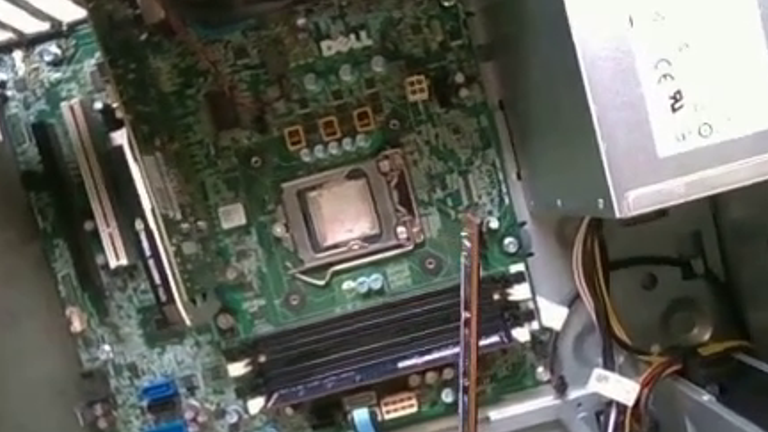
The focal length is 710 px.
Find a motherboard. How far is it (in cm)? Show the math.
Location: (255, 191)
Opposite edges: (46, 251), (497, 134)
Apparent size = √((497 − 46)² + (251 − 134)²) = 466 px
Physical size ≈ 24.4 cm
Distance from the camera = focal length × physical size / apparent size = 710 × 24.4 / 466 = 37.2 cm
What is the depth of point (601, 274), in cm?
37.6
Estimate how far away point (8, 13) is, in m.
0.320
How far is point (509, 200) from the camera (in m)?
0.371
